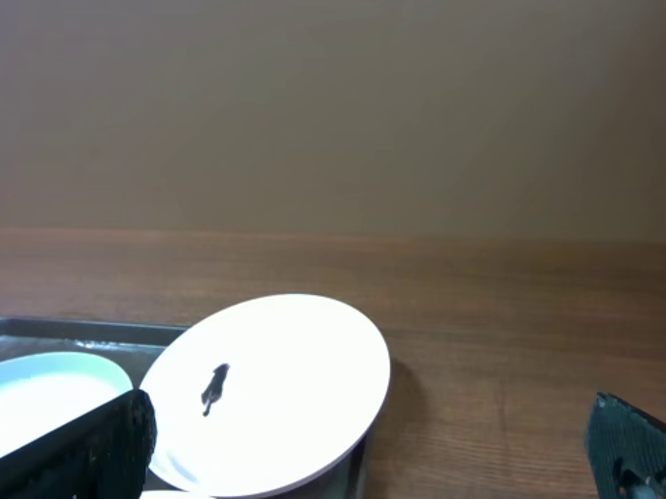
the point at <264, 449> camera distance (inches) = 11.9
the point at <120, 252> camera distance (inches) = 24.6
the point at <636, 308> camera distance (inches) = 16.9
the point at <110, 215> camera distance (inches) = 27.5
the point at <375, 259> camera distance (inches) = 22.1
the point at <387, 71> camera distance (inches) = 20.9
